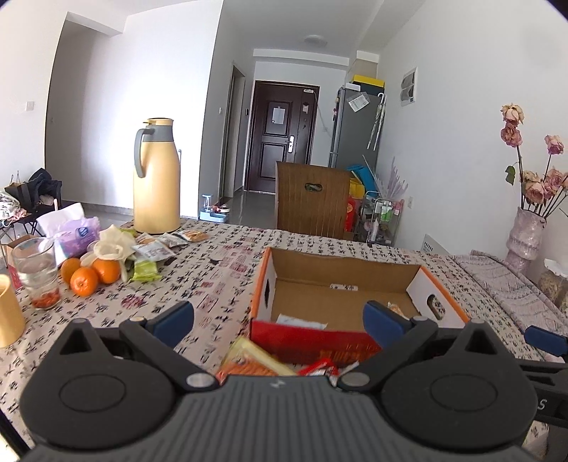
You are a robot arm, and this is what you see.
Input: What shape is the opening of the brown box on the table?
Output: Rectangular
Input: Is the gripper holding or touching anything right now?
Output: The gripper does not appear to be holding anything, though the view between its dark fingers is partly blocked.
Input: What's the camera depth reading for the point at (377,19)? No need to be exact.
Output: 2.0 m
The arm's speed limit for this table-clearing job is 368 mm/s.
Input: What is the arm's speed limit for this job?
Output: The arm's speed limit is 368 mm/s.
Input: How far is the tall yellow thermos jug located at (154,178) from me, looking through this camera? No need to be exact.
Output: 0.6 m
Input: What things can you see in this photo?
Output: There is a patterned tablecloth with an open box, a thermos jug, oranges, a glass jar and some packets on it, with a vase of pink flowers, a dark door and a fridge also in view.
